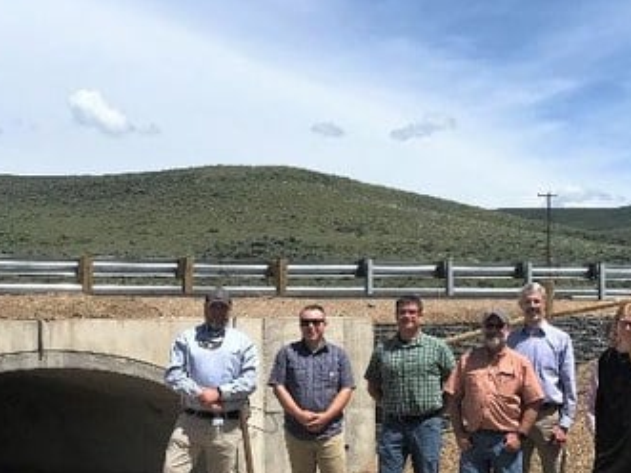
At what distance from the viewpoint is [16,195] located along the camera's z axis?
65.4 meters

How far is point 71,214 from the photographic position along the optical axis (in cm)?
5811

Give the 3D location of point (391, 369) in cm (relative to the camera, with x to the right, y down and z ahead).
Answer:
(56, 96, 831)

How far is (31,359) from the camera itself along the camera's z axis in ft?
40.1

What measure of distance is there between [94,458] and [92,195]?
1949 inches

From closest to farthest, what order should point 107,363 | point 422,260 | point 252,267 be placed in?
point 107,363 < point 252,267 < point 422,260

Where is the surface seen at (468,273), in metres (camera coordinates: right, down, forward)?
(2.59, 0.63, 19.34)

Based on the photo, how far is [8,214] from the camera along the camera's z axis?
191ft

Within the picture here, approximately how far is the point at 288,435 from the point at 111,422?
7.38m

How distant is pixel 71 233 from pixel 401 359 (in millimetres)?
45673

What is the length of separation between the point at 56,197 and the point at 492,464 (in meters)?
58.3

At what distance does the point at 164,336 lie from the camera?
12691mm

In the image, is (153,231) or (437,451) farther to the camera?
(153,231)

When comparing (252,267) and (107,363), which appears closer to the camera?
(107,363)

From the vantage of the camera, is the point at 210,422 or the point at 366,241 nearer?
the point at 210,422

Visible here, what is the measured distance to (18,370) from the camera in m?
12.4

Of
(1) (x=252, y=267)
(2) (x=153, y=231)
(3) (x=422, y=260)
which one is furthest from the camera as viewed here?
(2) (x=153, y=231)

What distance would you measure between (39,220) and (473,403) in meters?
50.7

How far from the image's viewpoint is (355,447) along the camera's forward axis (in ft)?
45.3

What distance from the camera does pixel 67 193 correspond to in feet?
213

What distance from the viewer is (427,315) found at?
1637 centimetres

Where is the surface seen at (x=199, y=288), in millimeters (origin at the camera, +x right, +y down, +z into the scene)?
(-1734, 792, 17379)

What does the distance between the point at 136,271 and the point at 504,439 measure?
9.86m
